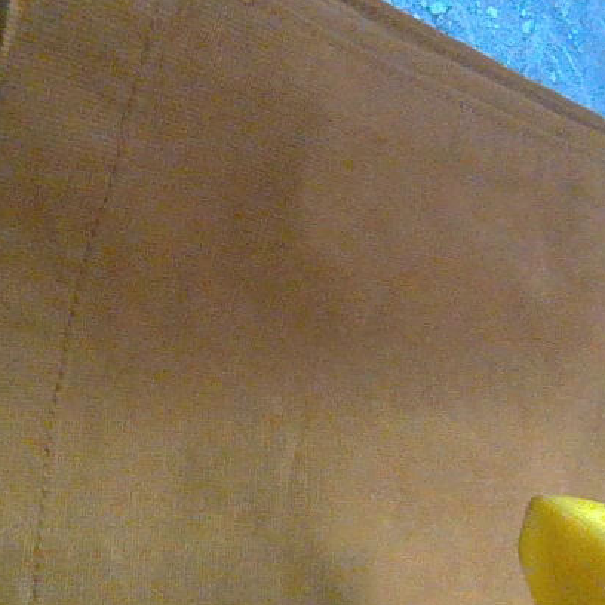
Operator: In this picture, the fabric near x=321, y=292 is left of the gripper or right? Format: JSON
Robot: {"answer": "right"}
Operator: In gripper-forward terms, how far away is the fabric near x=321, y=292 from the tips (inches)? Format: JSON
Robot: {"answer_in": 2.1}
